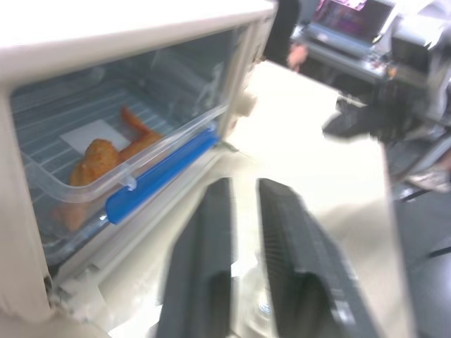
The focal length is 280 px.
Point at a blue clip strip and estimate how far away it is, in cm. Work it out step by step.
Pixel: (162, 172)
Edges: (153, 166), (167, 183)
Apparent size = √((167 − 153)² + (183 − 166)²) = 22 px
Real size ≈ 2.0 cm
Distance from the camera = focal length × real size ÷ apparent size = 280 × 2.0 ÷ 22 = 25.5 cm
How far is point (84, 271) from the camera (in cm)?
21.0
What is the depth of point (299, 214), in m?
0.07
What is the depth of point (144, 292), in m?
0.21
